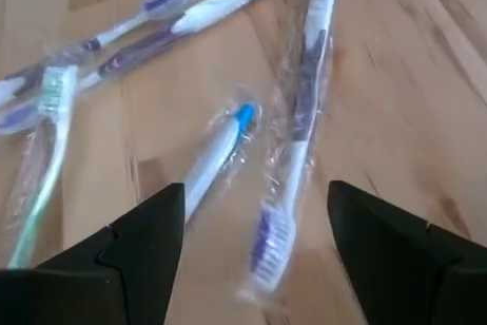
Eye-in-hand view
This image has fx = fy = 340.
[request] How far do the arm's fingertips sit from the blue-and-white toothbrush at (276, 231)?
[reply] 3.2 cm
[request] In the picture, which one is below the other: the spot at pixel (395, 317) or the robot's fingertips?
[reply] the spot at pixel (395, 317)
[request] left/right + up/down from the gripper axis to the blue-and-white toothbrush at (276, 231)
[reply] 0.8 cm right; 2.7 cm down
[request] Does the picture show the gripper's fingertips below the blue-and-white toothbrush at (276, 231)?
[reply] no
